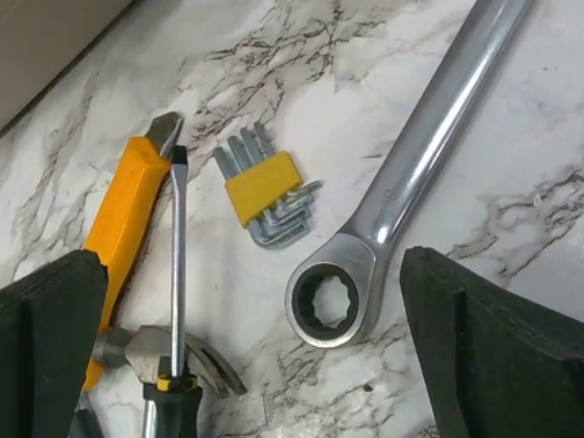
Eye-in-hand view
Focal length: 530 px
- the surface at 263,176/the surface at 457,357 closer to camera: The surface at 457,357
- depth at the surface at 266,312: 229 mm
- the surface at 396,396 depth (from camera): 195 mm
- the surface at 164,326 depth: 253 mm
